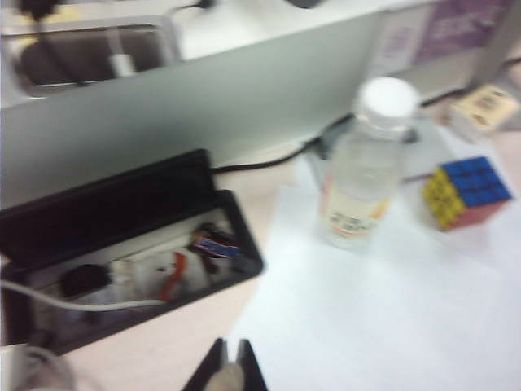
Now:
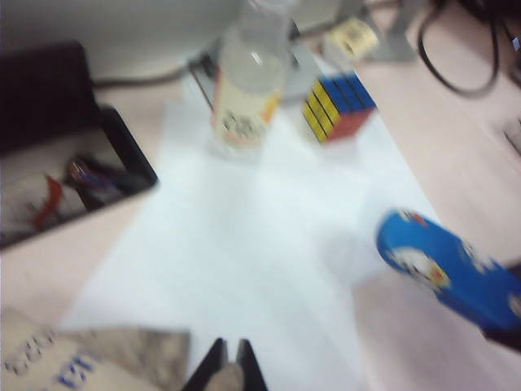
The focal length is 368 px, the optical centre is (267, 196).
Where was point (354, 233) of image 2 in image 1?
[475, 343]
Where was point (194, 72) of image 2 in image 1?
[308, 153]
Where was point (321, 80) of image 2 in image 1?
[443, 165]
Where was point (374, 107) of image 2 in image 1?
[509, 198]
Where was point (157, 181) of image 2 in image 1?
[266, 265]
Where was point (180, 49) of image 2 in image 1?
[297, 131]
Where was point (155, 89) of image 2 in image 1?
[272, 170]
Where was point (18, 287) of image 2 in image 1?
[144, 360]
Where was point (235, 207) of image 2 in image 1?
[339, 299]
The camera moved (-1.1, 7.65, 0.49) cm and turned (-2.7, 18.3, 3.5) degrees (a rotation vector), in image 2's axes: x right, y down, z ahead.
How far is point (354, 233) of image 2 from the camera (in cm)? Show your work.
Match in image 1: (475, 343)
Lens distortion: small
Without the rotation = (475, 343) rotated by (2.7, -18.3, -3.5) degrees = (344, 300)
Shift in y = 300 - 233 = 67 px
Pixels from centre = 300 - 196 = 104 px
Depth = (focal length * move down - pixels from centre * move ahead) / shift = (368 * 7.65 - 104 * 0.49) / 67 = (2815.2 - 50.96) / 67 = 2764.24 / 67 = 41.3 cm
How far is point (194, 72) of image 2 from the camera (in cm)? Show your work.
Match in image 1: (308, 153)
Lens distortion: small
Without the rotation = (308, 153) rotated by (2.7, -18.3, -3.5) degrees = (186, 135)
Shift in y = 135 - 72 = 63 px
Pixels from centre = 135 - 196 = -61 px
Depth = (focal length * move down - pixels from centre * move ahead) / shift = (368 * 7.65 - (-61) * 0.49) / 63 = (2815.2 - (-29.89)) / 63 = 2845.09 / 63 = 45.2 cm
